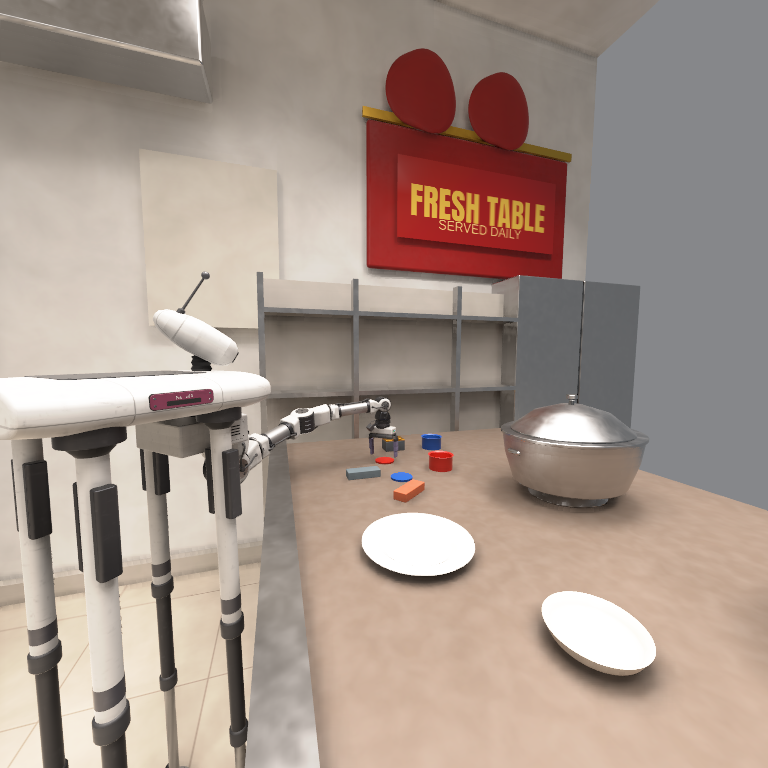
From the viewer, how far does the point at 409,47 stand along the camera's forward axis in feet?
7.860

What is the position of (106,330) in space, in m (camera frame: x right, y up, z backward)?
(-1.649, 0.318, -2.000)

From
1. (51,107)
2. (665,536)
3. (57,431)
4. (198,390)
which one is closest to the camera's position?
(57,431)

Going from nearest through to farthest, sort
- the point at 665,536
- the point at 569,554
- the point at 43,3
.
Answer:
the point at 569,554, the point at 665,536, the point at 43,3

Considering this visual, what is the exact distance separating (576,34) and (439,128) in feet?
4.898

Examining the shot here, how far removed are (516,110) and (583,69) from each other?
93.9cm

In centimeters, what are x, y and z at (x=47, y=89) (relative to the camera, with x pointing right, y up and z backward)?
(-182.9, 160.1, -182.9)

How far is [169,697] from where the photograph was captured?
41.94 inches

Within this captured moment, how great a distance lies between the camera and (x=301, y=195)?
2.263 m

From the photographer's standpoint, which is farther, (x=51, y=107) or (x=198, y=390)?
(x=51, y=107)

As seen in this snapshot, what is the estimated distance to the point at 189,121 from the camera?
203.7 cm

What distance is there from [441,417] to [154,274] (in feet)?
6.469

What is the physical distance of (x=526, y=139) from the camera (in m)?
2.743

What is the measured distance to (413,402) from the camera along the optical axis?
2.192m

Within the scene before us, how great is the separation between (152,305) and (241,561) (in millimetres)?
1748

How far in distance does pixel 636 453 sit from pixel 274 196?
91.61 inches

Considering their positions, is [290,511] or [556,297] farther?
[556,297]

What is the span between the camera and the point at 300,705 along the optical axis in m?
0.441

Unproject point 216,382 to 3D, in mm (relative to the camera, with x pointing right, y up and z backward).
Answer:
(-387, 3, -777)

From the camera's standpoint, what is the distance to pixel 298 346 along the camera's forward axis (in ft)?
6.379

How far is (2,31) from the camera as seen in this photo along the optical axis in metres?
1.540

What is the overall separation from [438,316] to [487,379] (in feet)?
2.064

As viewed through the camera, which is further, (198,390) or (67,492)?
(67,492)
